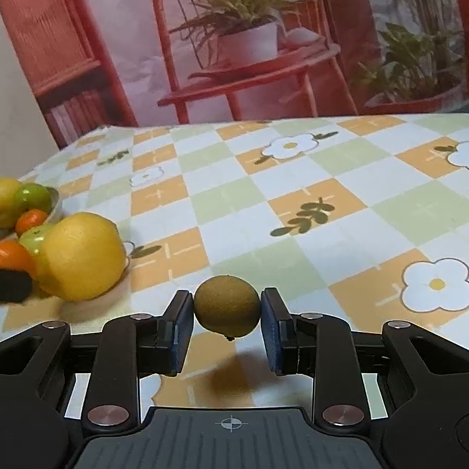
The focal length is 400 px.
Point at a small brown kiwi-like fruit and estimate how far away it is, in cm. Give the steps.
Location: (225, 300)
Edge pixels: (215, 332), (239, 278)
Apparent span = sqrt((239 - 215)^2 + (332 - 278)^2) = 59 px
True span: about 2.1 cm
Depth = focal length * true span / apparent span = 400 * 2.1 / 59 = 14.2 cm
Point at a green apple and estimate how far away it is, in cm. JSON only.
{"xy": [32, 196], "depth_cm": 37.2}
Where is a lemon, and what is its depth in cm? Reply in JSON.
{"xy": [83, 254], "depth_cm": 23.5}
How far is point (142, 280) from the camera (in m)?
0.262
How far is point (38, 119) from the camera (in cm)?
116.1
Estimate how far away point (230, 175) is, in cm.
36.3
